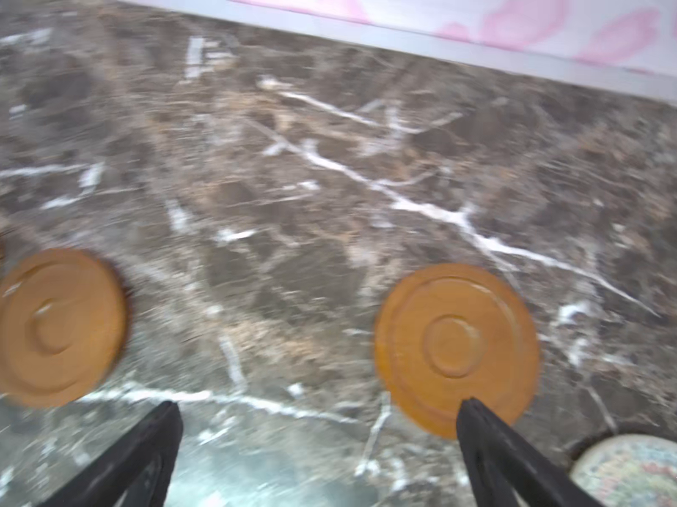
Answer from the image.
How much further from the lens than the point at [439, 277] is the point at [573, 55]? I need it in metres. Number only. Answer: 0.050
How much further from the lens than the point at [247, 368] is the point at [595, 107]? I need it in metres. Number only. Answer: 0.036
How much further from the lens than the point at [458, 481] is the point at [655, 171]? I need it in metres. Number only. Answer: 0.034
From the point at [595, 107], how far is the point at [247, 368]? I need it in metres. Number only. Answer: 0.328
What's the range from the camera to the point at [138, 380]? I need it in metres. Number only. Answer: 0.201
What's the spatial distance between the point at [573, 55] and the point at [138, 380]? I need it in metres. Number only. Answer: 0.430
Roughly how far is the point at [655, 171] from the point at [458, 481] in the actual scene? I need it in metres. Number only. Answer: 0.258
